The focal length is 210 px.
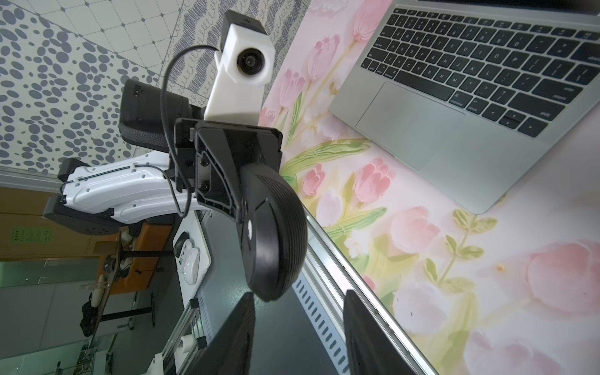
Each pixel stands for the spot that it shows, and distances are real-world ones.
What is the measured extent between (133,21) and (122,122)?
408 mm

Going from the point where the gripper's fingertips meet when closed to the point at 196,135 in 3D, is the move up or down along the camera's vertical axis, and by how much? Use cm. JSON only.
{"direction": "up", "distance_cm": 8.7}

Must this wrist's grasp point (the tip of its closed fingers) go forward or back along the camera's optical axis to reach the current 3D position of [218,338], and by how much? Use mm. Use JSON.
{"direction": "back", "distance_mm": 28}

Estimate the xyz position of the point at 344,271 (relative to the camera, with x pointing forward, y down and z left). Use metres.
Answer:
(0.362, 0.142, -0.081)

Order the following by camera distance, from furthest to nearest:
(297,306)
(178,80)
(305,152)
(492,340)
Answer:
1. (178,80)
2. (305,152)
3. (297,306)
4. (492,340)

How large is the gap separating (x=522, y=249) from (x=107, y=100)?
79.1cm

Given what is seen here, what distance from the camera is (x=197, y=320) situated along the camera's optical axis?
0.687 meters

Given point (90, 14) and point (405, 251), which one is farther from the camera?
point (90, 14)

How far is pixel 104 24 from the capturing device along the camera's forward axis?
438mm

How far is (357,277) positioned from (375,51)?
1.212 ft

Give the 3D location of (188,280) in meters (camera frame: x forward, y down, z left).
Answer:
(0.708, 0.306, 0.368)

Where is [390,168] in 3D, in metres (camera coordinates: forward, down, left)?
(0.335, -0.022, -0.148)

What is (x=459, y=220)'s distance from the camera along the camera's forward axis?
0.862 ft

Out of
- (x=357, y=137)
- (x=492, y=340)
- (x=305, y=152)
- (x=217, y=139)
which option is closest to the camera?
(x=217, y=139)

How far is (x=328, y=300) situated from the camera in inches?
14.62

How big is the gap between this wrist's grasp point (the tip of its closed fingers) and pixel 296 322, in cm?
37.5

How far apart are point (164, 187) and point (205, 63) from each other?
389 mm

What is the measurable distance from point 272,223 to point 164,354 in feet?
3.268

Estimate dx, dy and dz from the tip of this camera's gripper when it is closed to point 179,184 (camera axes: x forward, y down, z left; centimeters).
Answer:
(10.6, -5.0, 11.3)

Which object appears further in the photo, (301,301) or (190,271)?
(190,271)

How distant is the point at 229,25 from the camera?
152mm

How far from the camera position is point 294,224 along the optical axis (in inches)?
4.23

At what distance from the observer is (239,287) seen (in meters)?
0.562

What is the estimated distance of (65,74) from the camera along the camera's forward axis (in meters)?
0.448

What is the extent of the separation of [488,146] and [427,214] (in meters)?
0.103

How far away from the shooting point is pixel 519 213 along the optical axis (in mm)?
227

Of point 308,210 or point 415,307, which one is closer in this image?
point 415,307
